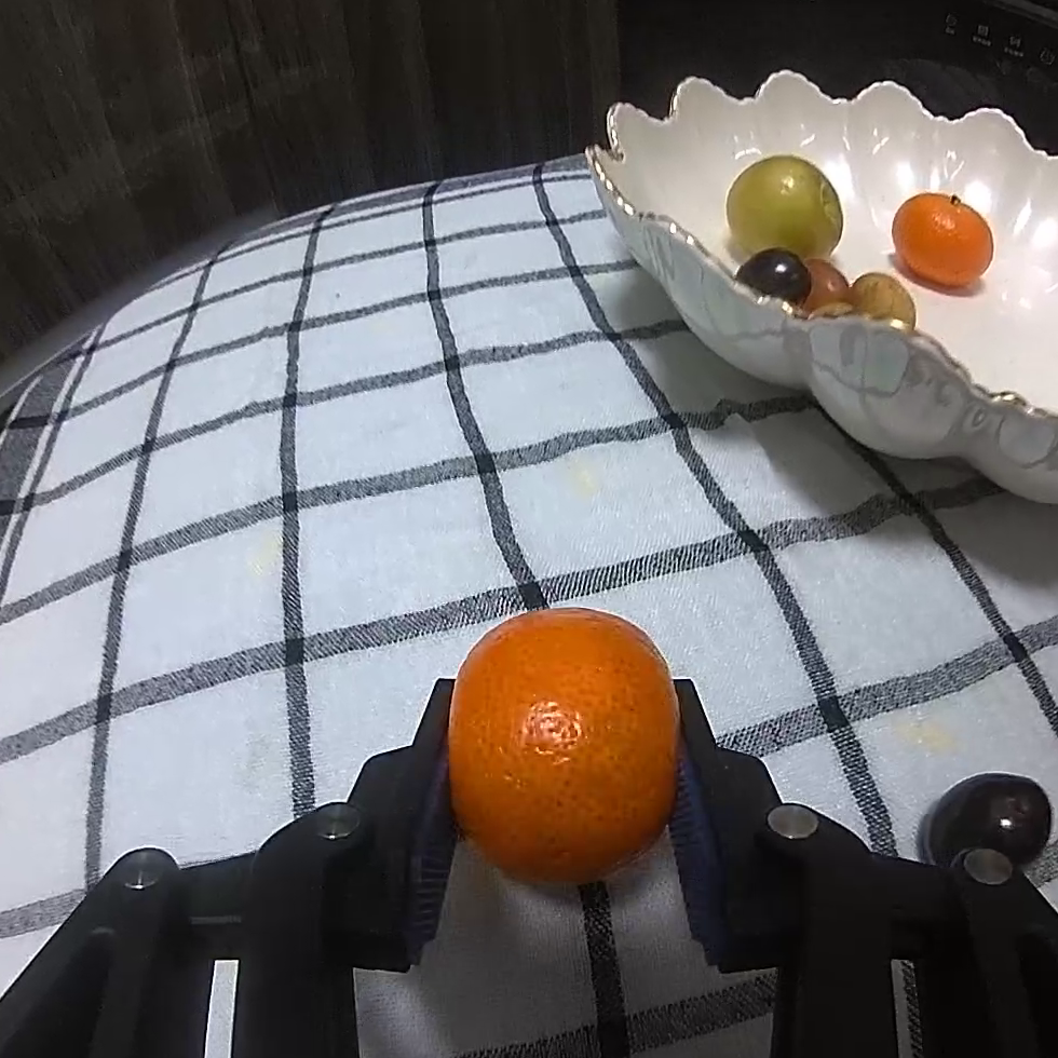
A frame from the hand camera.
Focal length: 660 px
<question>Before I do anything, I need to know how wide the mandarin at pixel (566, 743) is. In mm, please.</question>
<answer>roughly 34 millimeters</answer>
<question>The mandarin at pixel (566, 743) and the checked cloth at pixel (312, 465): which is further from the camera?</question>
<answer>the checked cloth</answer>
